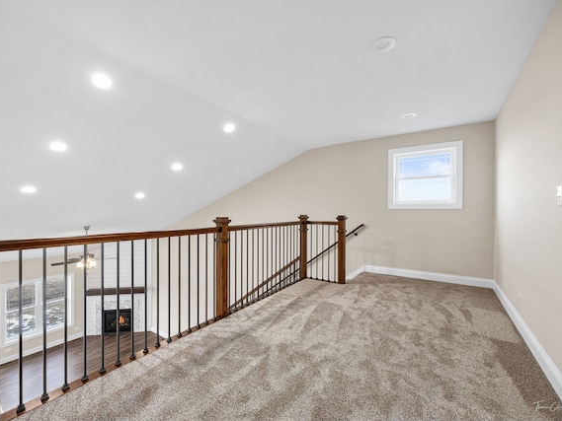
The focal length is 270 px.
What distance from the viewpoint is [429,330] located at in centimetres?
256

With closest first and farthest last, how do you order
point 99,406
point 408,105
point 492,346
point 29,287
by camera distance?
point 99,406, point 492,346, point 408,105, point 29,287

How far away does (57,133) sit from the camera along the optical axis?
2866mm

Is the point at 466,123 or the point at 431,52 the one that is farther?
the point at 466,123

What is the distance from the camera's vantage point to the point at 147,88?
2776 millimetres

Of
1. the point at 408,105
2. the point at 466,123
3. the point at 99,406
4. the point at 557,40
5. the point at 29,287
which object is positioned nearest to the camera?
the point at 99,406

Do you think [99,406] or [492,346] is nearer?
[99,406]

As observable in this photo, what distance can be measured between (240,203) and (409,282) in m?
3.97

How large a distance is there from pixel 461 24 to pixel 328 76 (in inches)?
42.5

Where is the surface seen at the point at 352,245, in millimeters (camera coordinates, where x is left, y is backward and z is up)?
(-1320, -5201, -645)

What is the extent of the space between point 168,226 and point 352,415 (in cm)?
654

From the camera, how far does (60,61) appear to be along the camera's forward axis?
7.29 feet

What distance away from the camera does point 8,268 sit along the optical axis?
19.6 feet

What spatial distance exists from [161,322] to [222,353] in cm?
674

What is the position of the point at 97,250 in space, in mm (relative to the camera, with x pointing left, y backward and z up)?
(5277, -7681, -1158)

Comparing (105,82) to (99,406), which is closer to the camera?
(99,406)

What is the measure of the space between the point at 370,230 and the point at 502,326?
2.48 m

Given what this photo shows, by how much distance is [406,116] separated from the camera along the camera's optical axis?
3850 millimetres

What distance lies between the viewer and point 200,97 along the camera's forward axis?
3157 mm

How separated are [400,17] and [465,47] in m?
0.77

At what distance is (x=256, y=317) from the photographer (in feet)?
9.02

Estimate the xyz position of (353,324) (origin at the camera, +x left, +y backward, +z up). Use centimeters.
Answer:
(-69, -267, -110)

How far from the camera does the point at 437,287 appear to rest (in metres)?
4.00
